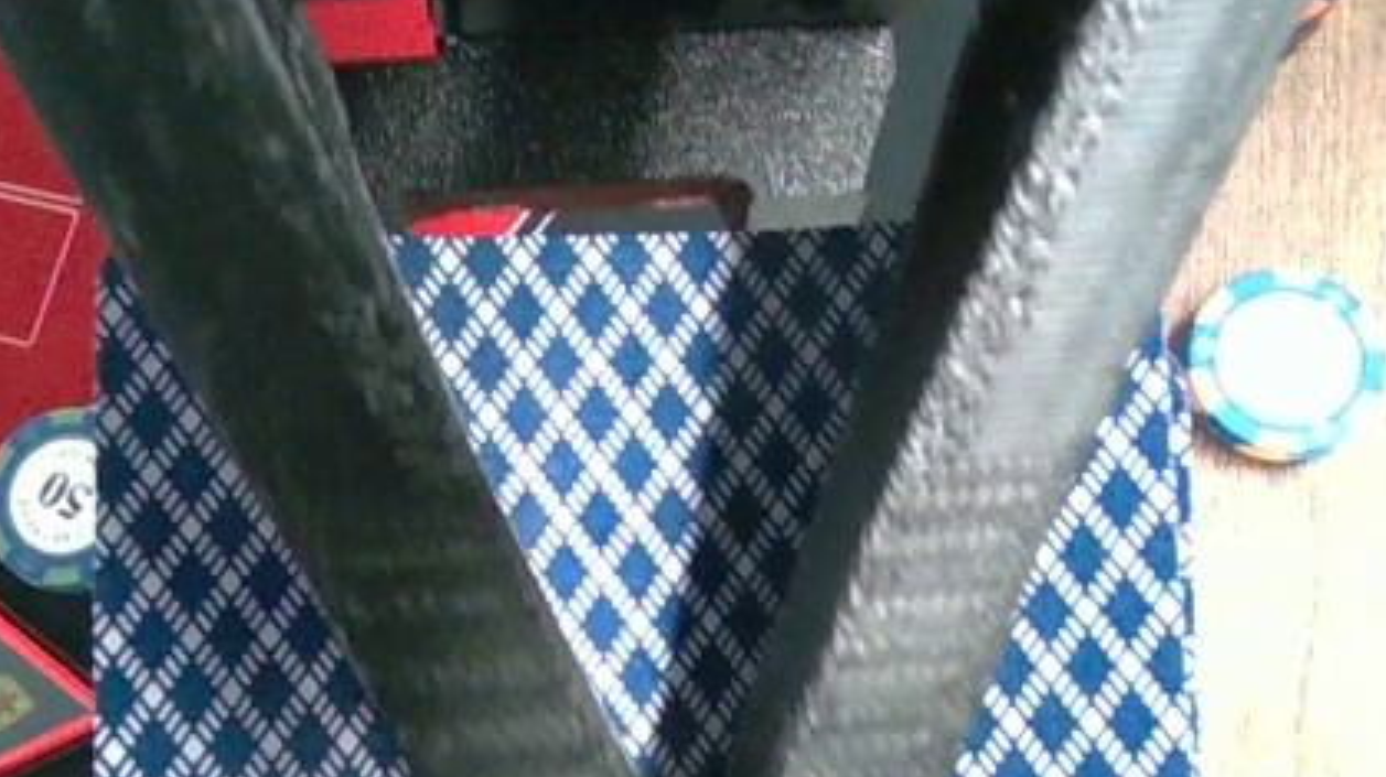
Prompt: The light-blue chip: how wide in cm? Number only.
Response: 3.8

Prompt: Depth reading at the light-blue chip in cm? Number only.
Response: 26.9

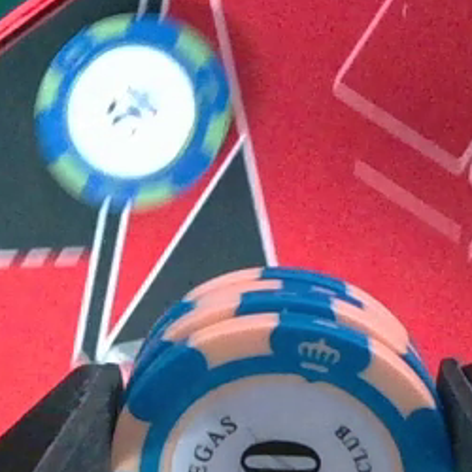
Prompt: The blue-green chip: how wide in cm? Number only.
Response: 4.1

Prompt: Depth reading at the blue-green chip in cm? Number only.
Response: 15.5

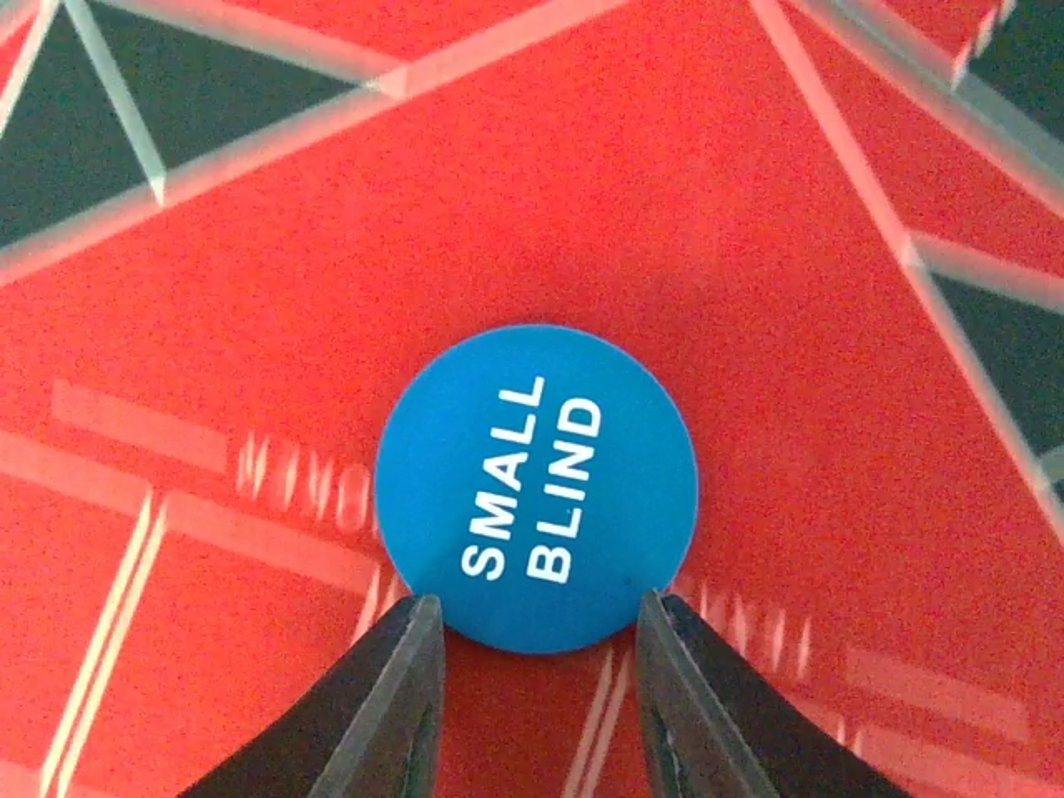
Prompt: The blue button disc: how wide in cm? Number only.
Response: 4.6

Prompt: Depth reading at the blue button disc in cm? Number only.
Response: 9.4

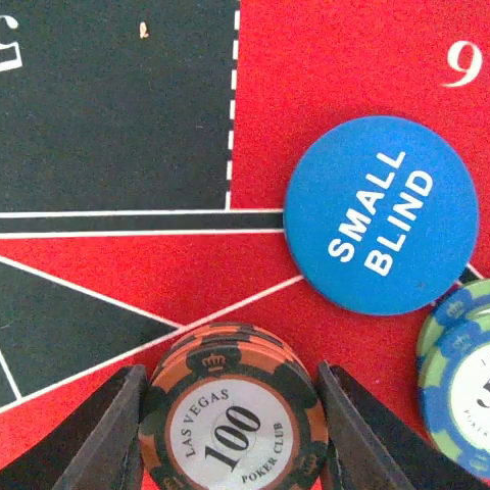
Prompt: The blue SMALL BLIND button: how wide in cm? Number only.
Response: 5.0

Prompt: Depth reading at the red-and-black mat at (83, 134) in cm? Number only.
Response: 9.7

